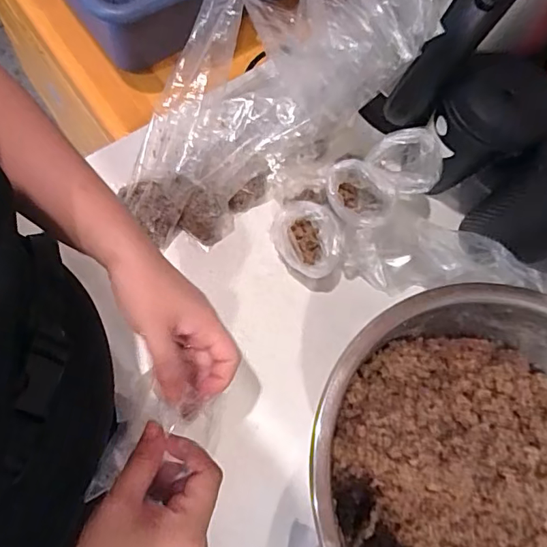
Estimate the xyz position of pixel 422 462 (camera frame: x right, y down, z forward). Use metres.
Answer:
(0.101, 0.134, 0.395)

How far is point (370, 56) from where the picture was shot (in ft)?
1.373

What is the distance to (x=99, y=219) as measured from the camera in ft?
1.029

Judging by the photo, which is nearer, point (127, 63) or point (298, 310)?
point (298, 310)

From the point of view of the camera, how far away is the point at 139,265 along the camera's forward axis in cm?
31.4

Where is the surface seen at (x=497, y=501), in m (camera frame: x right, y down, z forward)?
(0.170, 0.177, 0.448)

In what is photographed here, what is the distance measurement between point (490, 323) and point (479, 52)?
23.4cm

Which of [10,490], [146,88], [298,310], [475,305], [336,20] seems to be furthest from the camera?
[146,88]

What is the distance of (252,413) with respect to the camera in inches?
18.31

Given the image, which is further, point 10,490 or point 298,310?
point 298,310

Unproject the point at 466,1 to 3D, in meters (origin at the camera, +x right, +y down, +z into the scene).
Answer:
(0.139, -0.205, 0.374)

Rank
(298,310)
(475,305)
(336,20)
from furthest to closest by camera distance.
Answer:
(298,310) → (475,305) → (336,20)

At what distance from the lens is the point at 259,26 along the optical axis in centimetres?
41.5

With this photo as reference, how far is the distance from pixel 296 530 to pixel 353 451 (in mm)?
97

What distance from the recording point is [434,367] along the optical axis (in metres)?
0.450

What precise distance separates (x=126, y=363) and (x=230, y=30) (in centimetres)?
31.7

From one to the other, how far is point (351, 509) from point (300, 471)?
50mm

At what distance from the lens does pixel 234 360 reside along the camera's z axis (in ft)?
1.127

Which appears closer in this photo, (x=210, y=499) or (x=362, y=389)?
(x=210, y=499)

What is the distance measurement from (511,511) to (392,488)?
0.109 m

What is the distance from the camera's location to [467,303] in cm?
43.1

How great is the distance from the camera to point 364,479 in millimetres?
429

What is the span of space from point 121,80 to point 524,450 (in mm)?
588
